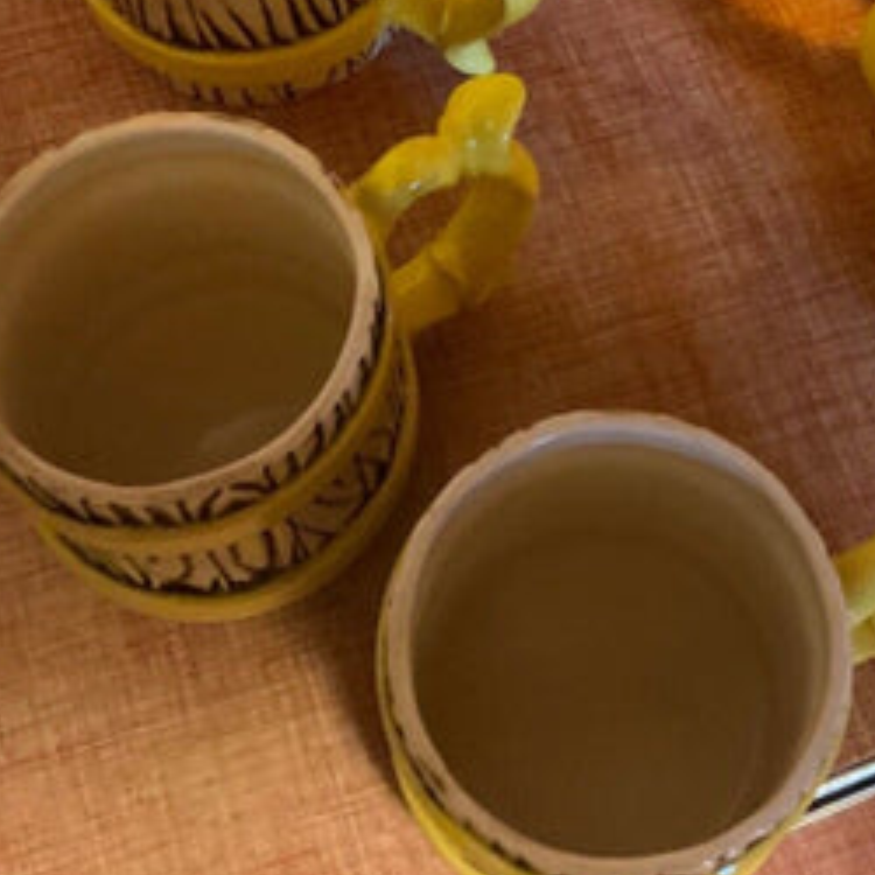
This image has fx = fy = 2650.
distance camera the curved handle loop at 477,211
0.511 metres
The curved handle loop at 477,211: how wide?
0.033 metres
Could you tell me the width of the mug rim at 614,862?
0.080 metres
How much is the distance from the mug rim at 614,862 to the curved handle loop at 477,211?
0.136 metres
